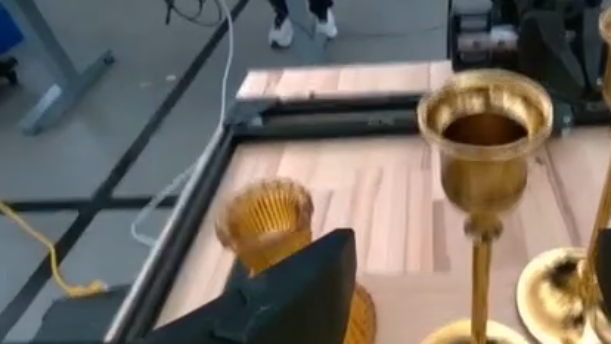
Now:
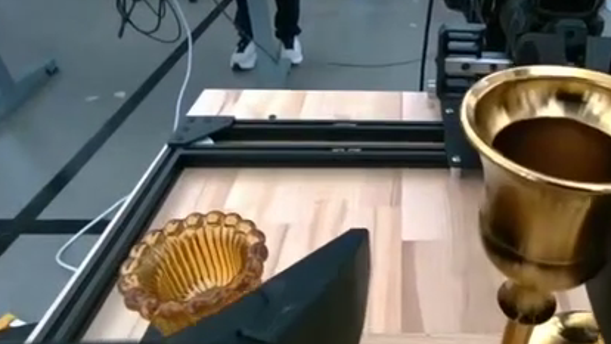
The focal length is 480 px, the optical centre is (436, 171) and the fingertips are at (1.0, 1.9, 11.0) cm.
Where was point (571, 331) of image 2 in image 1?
[556, 264]
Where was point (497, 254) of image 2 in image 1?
[454, 202]
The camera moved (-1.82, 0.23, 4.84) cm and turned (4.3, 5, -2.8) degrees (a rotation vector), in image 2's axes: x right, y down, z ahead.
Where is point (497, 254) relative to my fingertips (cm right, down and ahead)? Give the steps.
In image 1: (454, 202)
Lens distortion: small
Without the rotation = (454, 202) rotated by (-4.3, -5, 2.8) degrees = (410, 238)
Shift in x = 410 - 497 = -87 px
Pixels from centre = 410 - 436 = -26 px
Depth = (focal length * move right - pixels from centre * move ahead) / shift = (480 * (-1.82) - (-26) * 4.84) / (-87) = (-873.6 - (-125.84)) / (-87) = -747.76 / (-87) = 8.6 cm
Right of the camera = (x - centre x) * depth / focal length = (497 - 436) * 8.6 / 480 = 1.1 cm
Down from the camera = (y - centre y) * depth / focal length = (254 - 171) * 8.6 / 480 = 1.5 cm
Offset = (right, down, depth) - fingertips = (1.1, 1.5, 8.6) - (1.0, 1.9, 11.0) = (0.1, -0.4, -2.4) cm
If I closed now, would that point be between the fingertips? maybe
